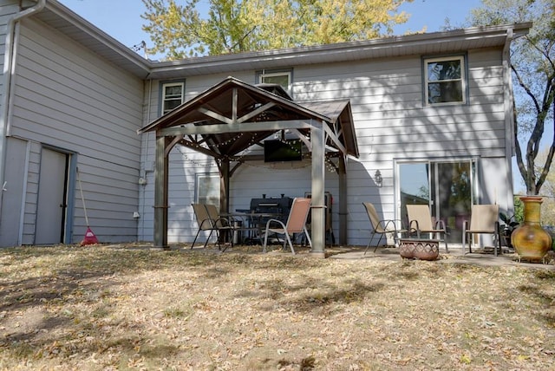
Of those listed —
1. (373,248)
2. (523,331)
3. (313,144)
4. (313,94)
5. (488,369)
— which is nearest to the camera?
(488,369)

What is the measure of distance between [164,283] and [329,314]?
5.72 ft

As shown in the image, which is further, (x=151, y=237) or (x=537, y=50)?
(x=537, y=50)

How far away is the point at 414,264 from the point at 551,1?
1230cm

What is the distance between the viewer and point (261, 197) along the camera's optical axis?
923cm

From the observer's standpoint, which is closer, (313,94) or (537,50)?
(313,94)

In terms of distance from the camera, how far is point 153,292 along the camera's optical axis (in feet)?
12.6

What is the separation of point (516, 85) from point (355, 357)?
1532 cm

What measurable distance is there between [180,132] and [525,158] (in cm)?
1395

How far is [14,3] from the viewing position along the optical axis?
23.6 ft

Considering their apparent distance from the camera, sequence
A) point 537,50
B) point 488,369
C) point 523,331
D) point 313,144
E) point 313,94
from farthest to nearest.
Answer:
1. point 537,50
2. point 313,94
3. point 313,144
4. point 523,331
5. point 488,369

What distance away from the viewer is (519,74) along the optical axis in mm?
14609

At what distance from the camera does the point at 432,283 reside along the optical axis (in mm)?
4055

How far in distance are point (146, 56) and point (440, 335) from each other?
13.0m

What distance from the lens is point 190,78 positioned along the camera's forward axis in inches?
399

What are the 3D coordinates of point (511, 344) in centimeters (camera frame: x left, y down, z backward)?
(-156, 106, -278)

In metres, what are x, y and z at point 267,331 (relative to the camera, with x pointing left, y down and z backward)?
(0.07, 1.06, -3.01)

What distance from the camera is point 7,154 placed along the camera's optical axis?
6.97 m

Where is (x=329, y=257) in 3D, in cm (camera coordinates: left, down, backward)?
(-71, 99, -567)

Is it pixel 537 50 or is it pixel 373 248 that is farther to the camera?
pixel 537 50

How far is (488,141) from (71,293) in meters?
7.53

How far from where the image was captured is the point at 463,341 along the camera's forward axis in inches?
111

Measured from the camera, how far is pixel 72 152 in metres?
8.41
